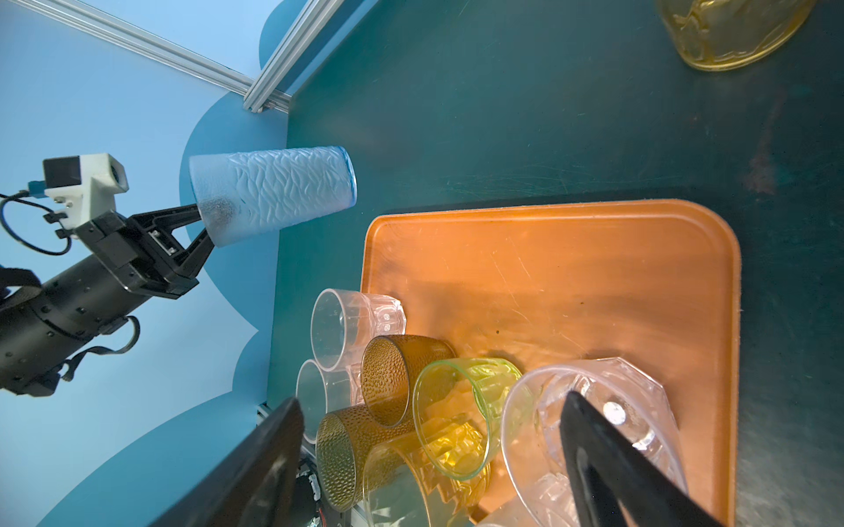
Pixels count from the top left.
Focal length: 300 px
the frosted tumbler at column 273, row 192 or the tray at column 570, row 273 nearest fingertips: the tray
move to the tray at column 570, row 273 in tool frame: 121 mm right, 43 mm down and 142 mm forward
